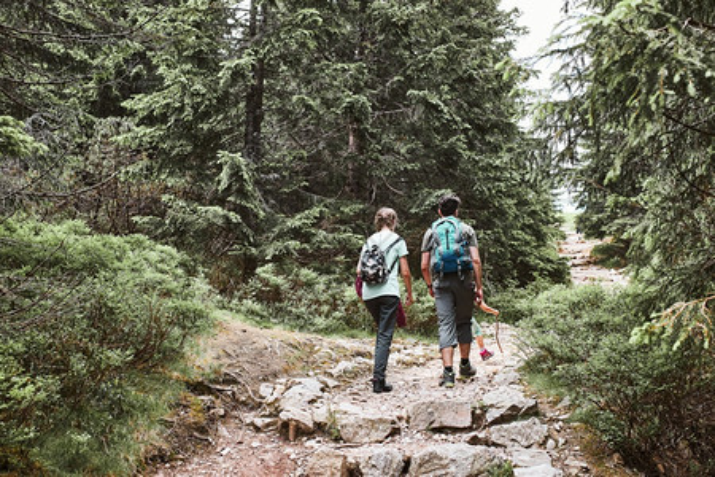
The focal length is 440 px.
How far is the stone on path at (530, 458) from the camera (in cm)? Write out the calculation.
Edge pixels: (510, 457), (551, 457)
Actual span ~ 37.6 cm
Apparent span = 551 - 510 = 41 px
Depth = focal length * actual span / apparent span = 440 * 37.6 / 41 = 403.5 cm
